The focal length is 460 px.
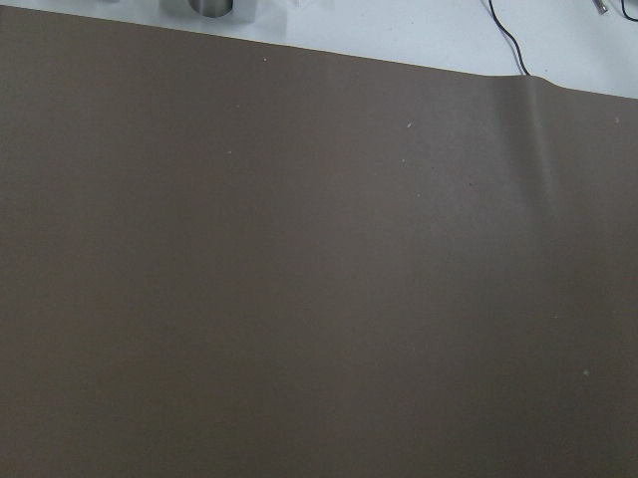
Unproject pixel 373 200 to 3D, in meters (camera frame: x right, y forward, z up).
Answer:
(0.052, 0.451, 0.040)

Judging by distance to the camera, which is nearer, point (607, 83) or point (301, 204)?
point (301, 204)

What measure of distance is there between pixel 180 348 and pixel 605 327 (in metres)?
0.414

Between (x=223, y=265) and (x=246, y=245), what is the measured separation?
0.027 meters

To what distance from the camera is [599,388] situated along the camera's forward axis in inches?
17.63

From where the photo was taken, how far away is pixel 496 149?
1.658ft

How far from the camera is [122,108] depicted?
1.376 feet

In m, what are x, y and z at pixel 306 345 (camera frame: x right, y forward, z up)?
(-0.011, 0.394, -0.088)

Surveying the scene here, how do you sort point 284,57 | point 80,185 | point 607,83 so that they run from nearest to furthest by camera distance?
point 80,185 < point 284,57 < point 607,83

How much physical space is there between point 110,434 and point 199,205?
0.193 metres

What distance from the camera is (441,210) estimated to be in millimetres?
466

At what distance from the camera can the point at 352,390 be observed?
15.42 inches

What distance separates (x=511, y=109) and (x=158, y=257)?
0.415 m

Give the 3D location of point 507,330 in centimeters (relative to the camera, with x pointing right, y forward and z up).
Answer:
(18.0, 44.3, -8.5)

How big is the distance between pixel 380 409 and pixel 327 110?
0.951ft

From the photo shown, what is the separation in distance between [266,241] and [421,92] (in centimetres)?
24.4

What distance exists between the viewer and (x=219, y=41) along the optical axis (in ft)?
1.522

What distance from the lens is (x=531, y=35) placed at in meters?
0.685

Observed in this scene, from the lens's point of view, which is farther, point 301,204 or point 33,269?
point 301,204

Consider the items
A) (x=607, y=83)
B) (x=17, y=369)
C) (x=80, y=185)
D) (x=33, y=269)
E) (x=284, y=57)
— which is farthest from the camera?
(x=607, y=83)

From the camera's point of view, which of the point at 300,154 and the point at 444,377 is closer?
the point at 444,377

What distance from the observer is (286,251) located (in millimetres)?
415

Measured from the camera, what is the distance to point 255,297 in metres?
0.397
